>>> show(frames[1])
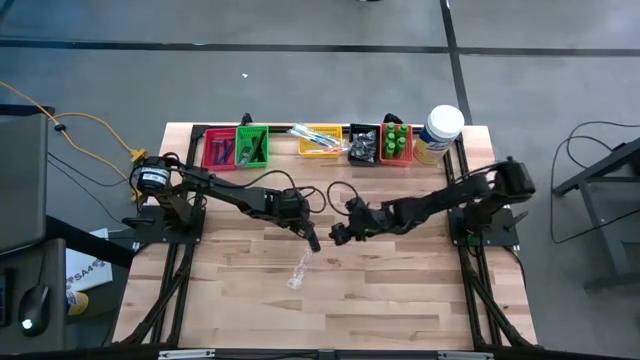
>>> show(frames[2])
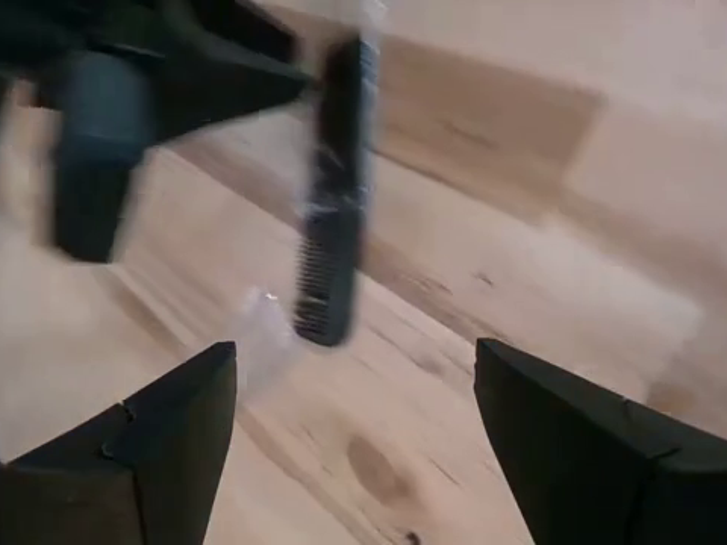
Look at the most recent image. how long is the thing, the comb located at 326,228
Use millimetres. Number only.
133
